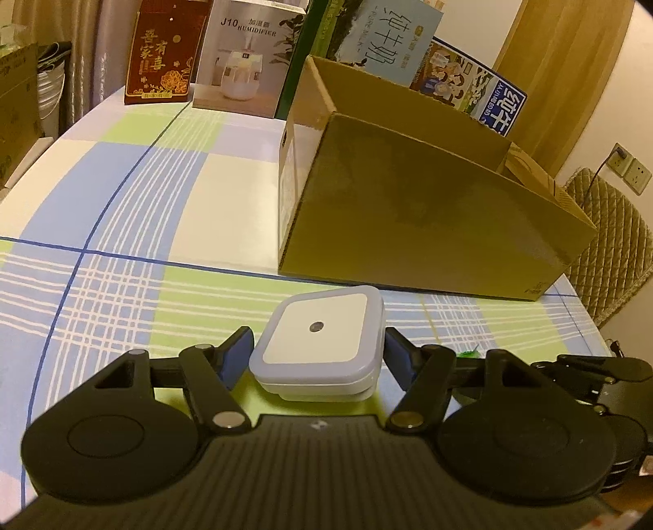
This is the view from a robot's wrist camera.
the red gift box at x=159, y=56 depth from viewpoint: 13.1 in
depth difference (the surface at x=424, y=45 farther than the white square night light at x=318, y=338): 9.8 in
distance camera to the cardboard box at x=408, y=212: 7.8 in
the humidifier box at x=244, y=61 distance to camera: 14.6 in
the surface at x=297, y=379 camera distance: 4.7 in
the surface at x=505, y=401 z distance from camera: 2.3 in
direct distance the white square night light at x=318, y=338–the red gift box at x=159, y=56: 17.9 in
